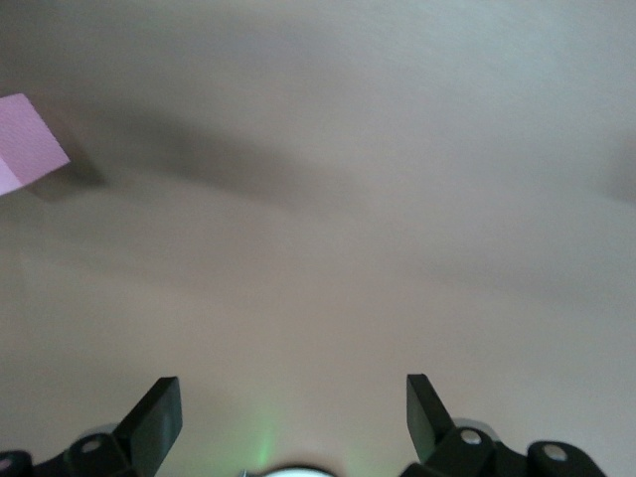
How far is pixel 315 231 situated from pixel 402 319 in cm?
14.0

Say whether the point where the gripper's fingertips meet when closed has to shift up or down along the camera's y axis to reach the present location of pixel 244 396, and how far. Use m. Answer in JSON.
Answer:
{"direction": "down", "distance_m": 0.132}

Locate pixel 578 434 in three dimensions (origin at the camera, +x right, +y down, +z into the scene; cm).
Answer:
(34.1, 25.7, 50.3)

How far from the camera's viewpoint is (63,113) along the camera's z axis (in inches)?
12.11

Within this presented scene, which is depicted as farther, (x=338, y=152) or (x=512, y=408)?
(x=512, y=408)

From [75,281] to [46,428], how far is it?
26.0cm

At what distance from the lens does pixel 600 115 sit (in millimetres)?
302

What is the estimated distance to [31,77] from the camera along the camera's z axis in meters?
0.29

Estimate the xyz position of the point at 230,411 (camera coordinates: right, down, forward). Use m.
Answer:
(-0.114, 0.217, 0.483)

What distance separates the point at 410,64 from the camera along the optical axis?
0.938ft

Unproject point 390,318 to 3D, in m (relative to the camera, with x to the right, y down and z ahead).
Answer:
(0.074, 0.083, 0.408)

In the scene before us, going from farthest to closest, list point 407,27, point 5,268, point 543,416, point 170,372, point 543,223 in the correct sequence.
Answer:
1. point 543,416
2. point 170,372
3. point 5,268
4. point 543,223
5. point 407,27

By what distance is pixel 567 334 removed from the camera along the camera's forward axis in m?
0.42

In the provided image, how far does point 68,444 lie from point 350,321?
17.11 inches

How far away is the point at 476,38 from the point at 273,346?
0.35 m

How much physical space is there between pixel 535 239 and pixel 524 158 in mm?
85

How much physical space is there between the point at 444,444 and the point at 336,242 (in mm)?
266

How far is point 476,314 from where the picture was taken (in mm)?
405

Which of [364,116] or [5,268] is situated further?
[5,268]

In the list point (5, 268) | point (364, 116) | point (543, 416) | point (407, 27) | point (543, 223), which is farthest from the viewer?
point (543, 416)

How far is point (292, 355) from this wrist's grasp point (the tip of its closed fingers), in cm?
28.3

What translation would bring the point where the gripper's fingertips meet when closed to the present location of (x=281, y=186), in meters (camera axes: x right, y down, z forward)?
(-0.023, -0.107, 0.172)

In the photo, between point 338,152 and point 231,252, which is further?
point 231,252

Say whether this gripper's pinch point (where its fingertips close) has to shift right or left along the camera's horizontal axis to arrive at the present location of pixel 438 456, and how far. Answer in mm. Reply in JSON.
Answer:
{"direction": "right", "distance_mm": 41}

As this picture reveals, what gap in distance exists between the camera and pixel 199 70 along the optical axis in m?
0.29

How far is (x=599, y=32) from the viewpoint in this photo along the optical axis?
273 mm

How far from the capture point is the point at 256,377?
456 millimetres
